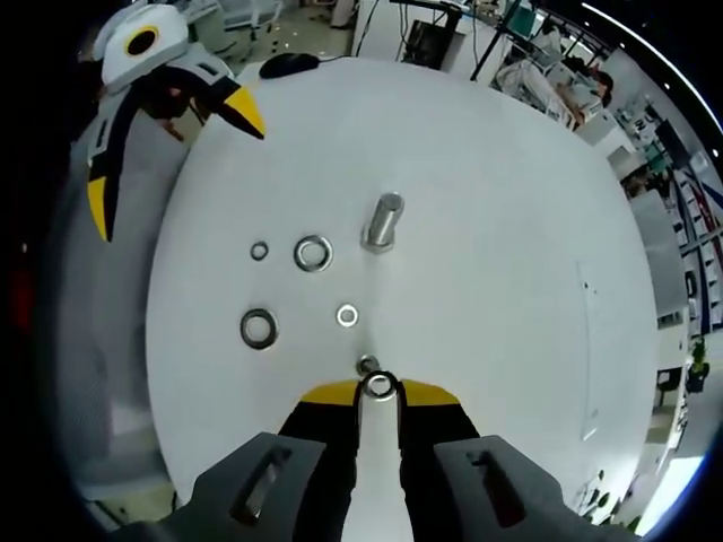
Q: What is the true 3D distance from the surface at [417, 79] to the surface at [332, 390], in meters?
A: Roughly 0.490 meters.
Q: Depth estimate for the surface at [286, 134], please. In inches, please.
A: Roughly 9.8 inches.
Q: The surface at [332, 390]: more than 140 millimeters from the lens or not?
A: No.
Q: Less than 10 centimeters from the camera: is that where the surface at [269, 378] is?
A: No.
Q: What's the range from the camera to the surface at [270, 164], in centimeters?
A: Roughly 23.3 centimeters.
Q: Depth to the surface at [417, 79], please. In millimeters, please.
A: Roughly 330 millimeters.
